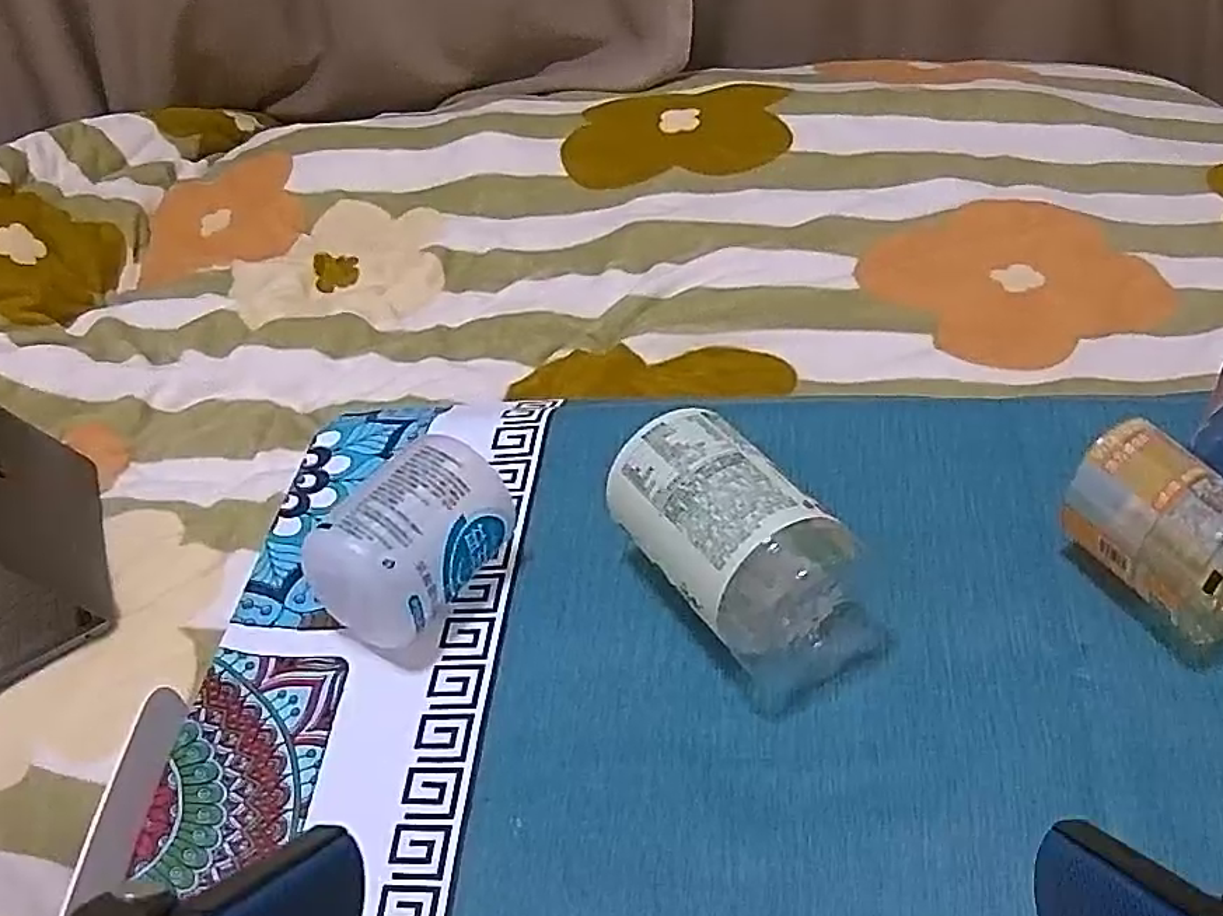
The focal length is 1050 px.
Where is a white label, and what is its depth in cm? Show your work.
Position in the image: (698, 495)
Endpoints: (645, 554), (758, 450)
Size in the image = √((758 − 645)² + (554 − 450)²) = 154 px
Physical size ≈ 5.9 cm
Distance from the camera = focal length × physical size / size in the image = 1050 × 5.9 / 154 = 40.2 cm
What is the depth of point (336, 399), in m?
0.878
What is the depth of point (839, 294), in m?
0.909
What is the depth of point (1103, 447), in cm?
39.3
